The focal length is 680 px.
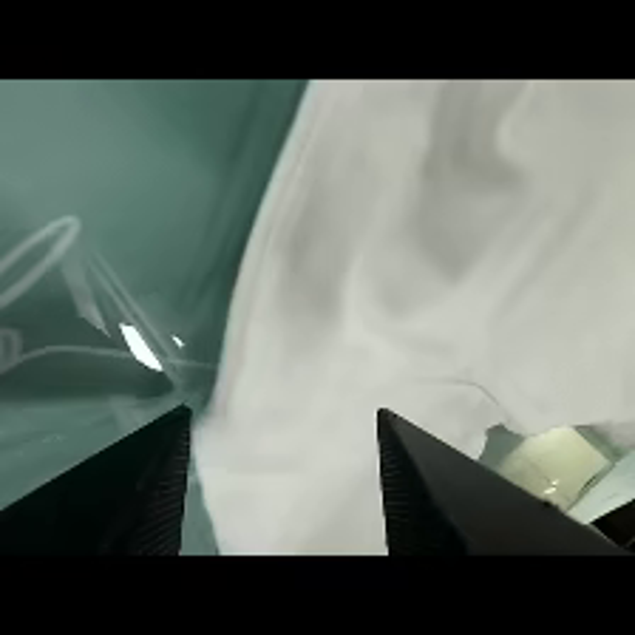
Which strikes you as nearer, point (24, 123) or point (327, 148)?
point (24, 123)

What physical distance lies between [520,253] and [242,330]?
12.2 cm

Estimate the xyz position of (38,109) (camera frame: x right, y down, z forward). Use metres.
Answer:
(-0.041, -0.035, 0.110)

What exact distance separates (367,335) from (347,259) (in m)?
0.042

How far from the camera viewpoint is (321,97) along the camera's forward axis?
14.3cm

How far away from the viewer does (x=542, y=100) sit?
19.3cm

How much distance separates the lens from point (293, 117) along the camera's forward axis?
14.2 centimetres

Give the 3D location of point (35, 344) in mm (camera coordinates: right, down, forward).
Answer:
(-54, 3, 140)

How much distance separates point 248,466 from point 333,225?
0.096m

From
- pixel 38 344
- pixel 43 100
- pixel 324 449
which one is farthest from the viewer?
pixel 324 449

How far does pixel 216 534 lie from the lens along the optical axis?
25.1 cm

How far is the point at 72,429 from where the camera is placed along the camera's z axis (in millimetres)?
164

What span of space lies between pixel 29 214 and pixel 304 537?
22.3 centimetres

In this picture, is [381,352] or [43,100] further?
[381,352]

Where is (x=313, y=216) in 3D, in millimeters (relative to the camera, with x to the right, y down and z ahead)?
(4, -27, 167)

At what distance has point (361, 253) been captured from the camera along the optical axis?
7.44 inches

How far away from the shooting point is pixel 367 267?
195 mm

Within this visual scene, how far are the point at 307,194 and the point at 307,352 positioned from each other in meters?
0.060

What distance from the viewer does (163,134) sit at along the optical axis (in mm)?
126

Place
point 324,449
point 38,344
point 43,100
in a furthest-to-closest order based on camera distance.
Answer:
1. point 324,449
2. point 38,344
3. point 43,100

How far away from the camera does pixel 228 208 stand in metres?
0.148
